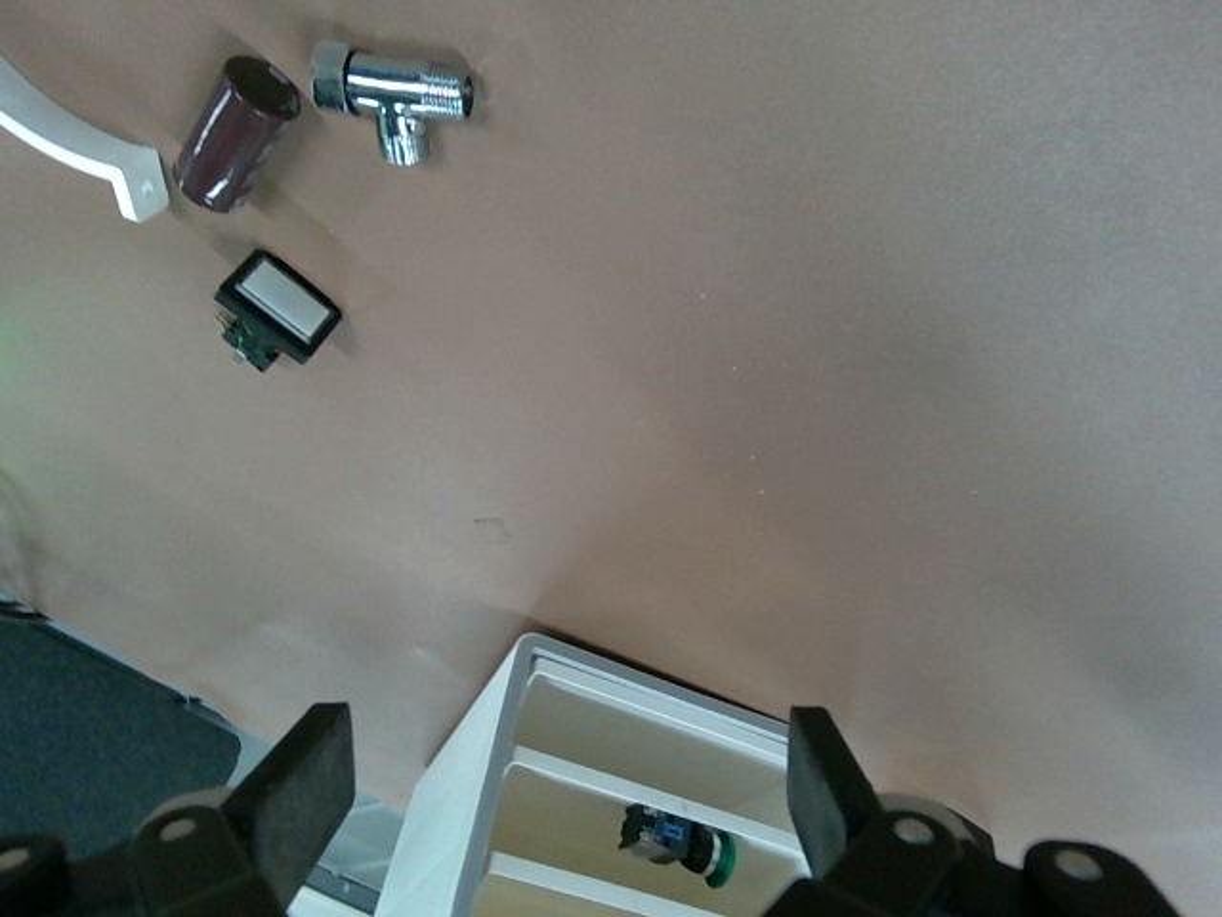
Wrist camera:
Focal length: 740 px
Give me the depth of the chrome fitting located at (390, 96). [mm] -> approximately 277 mm
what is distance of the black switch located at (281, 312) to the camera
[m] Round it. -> approximately 0.35 m
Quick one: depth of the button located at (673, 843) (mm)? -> approximately 509 mm
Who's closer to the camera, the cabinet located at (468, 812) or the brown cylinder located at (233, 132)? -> the brown cylinder
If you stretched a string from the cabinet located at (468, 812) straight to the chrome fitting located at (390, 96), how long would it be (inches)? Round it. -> approximately 16 in
